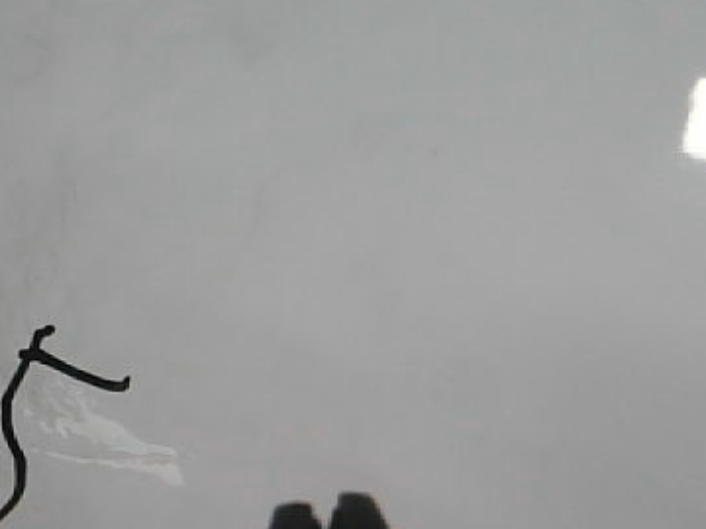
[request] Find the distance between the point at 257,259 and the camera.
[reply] 35.8cm
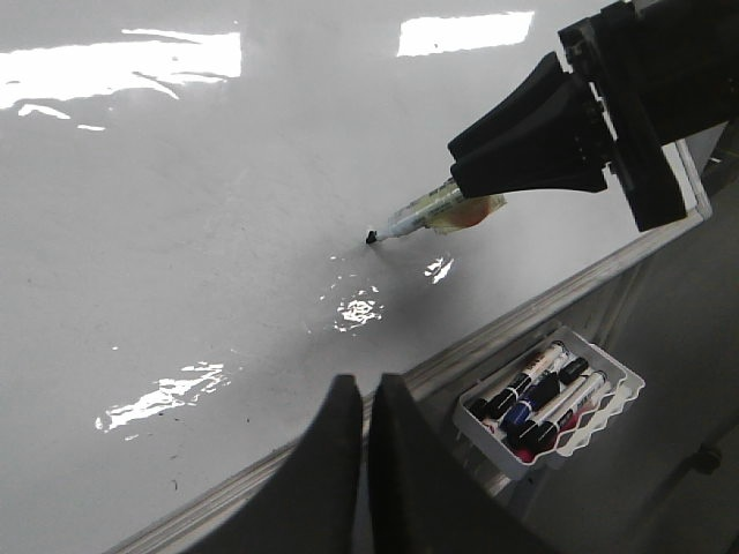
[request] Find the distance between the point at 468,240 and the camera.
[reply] 40.1cm
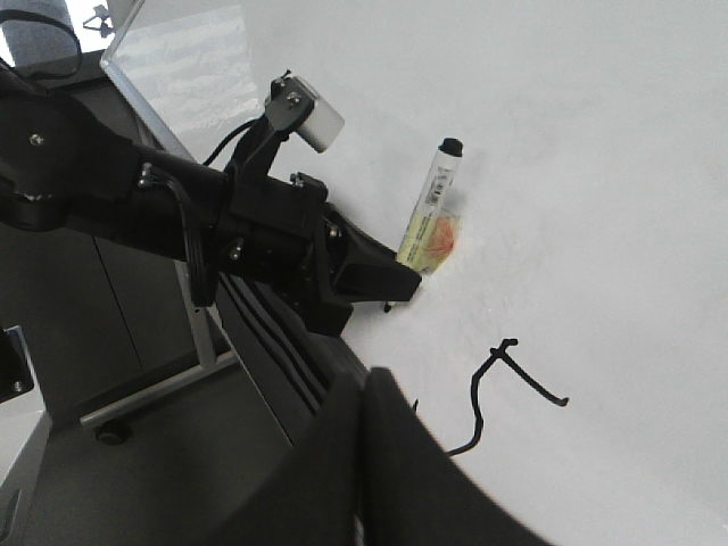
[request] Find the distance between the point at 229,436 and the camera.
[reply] 132.6cm
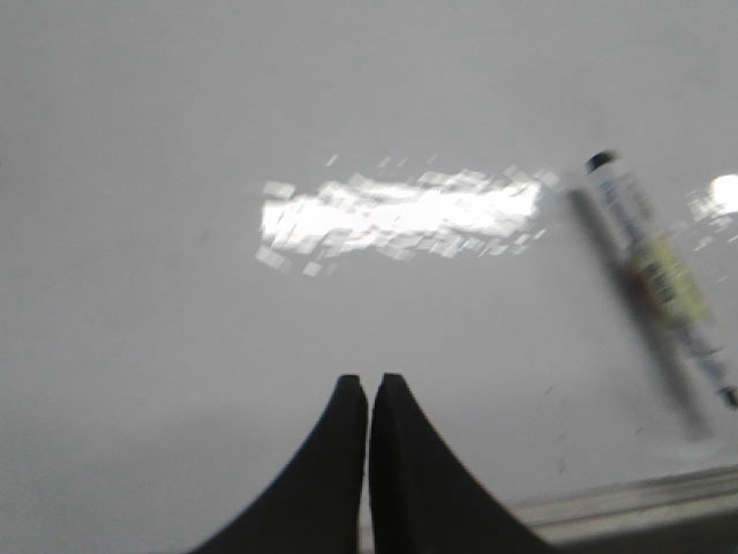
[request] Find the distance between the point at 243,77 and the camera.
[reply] 28.5cm
